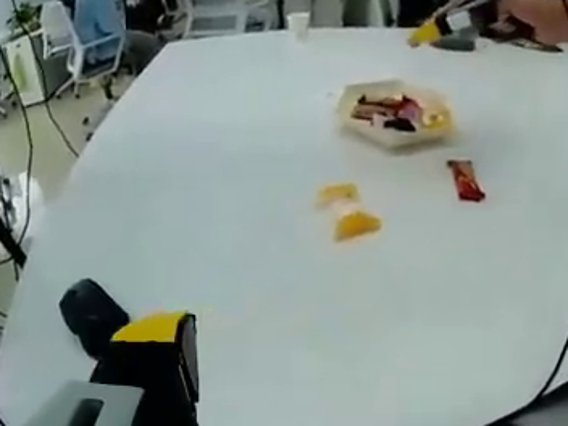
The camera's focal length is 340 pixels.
Identify the one closer to the camera: the surface at (x=326, y=231) or the surface at (x=371, y=341). -> The surface at (x=371, y=341).
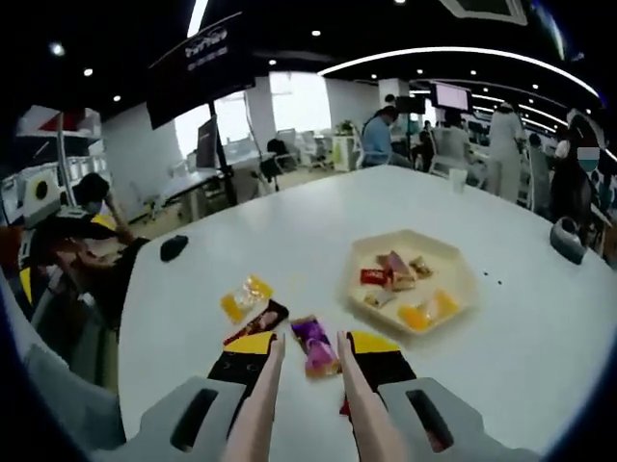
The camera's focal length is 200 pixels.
Identify the one closer to the camera: the surface at (x=448, y=295) or the surface at (x=374, y=209). -> The surface at (x=448, y=295).
